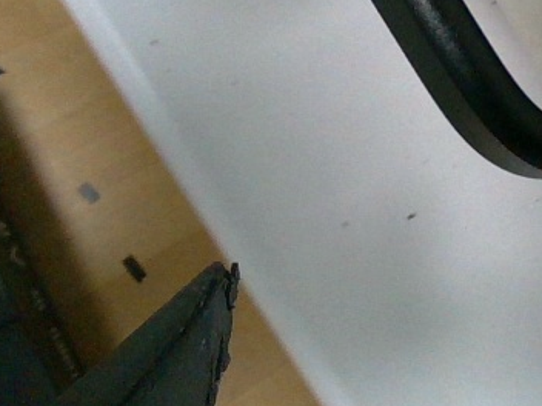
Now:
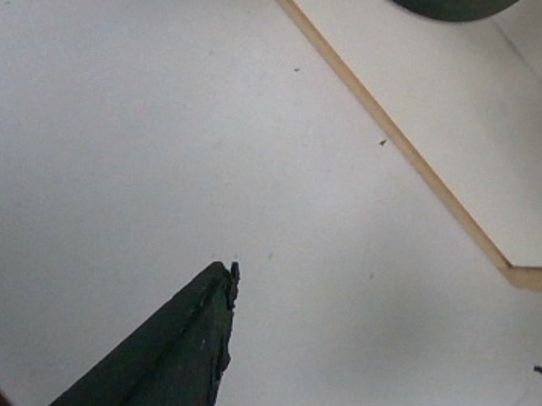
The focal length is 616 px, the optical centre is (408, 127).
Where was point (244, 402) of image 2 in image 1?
[417, 289]
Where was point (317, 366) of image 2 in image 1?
[482, 270]
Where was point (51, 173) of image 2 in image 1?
[277, 58]
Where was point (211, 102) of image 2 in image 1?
hidden
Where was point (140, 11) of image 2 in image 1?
out of view
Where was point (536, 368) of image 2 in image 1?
out of view
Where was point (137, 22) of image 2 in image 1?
out of view
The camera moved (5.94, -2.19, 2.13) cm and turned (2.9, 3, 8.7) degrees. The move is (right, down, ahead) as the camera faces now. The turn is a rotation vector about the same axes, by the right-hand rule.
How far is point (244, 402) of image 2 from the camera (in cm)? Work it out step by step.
In image 1: (417, 289)
Lens distortion: small
Without the rotation = (417, 289) rotated by (-2.9, -3, -8.7) degrees = (412, 322)
Disparity in x = 412 − 244 = 168 px
Pixels from centre = 412 − 408 = 4 px
Depth = (focal length × move right − pixels from centre × move ahead) / disparity = (616 × 5.94 − 4 × 2.13) / 168 = (3659.04 − 8.52) / 168 = 3650.52 / 168 = 21.7 cm
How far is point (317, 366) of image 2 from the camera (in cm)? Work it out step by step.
In image 1: (482, 270)
Lens distortion: small
Without the rotation = (482, 270) rotated by (-2.9, -3, -8.7) degrees = (474, 292)
Disparity in x = 474 − 317 = 157 px
Pixels from centre = 474 − 408 = 66 px
Depth = (focal length × move right − pixels from centre × move ahead) / disparity = (616 × 5.94 − 66 × 2.13) / 157 = (3659.04 − 140.58) / 157 = 3518.46 / 157 = 22.4 cm
